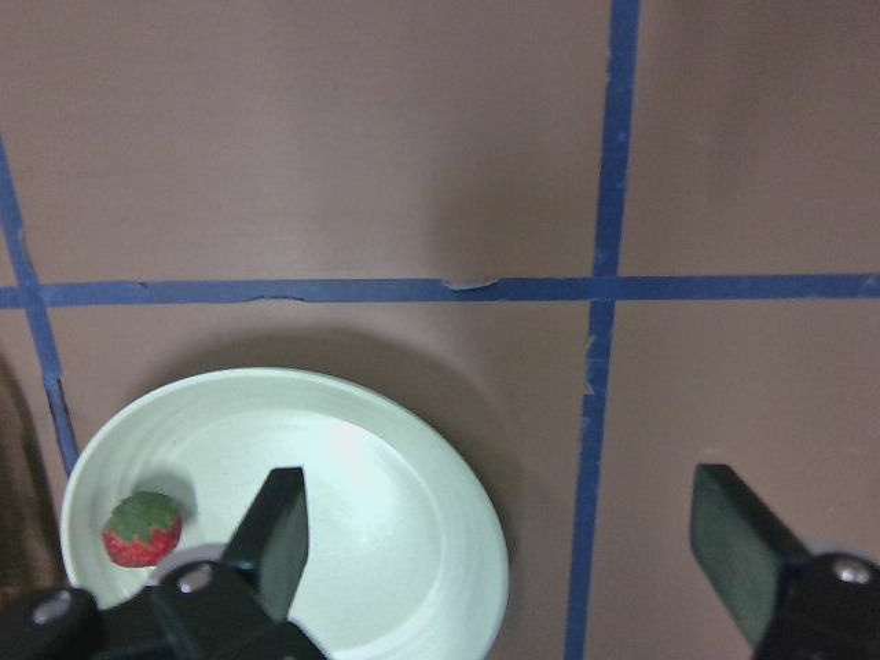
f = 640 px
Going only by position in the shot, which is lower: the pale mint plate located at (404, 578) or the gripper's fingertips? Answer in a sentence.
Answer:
The pale mint plate located at (404, 578) is lower in the shot.
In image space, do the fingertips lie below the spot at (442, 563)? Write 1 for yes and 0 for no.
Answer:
0.
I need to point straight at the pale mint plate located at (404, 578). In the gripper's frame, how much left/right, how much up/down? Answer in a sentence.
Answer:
The in-plane displacement from the gripper axis to the pale mint plate located at (404, 578) amounts to 0.035 m left and 0.104 m down.
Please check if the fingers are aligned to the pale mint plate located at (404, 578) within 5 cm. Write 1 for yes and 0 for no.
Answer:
0
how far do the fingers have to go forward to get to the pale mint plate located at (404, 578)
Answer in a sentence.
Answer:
To be level with the pale mint plate located at (404, 578), the gripper must still advance 0.119 m.
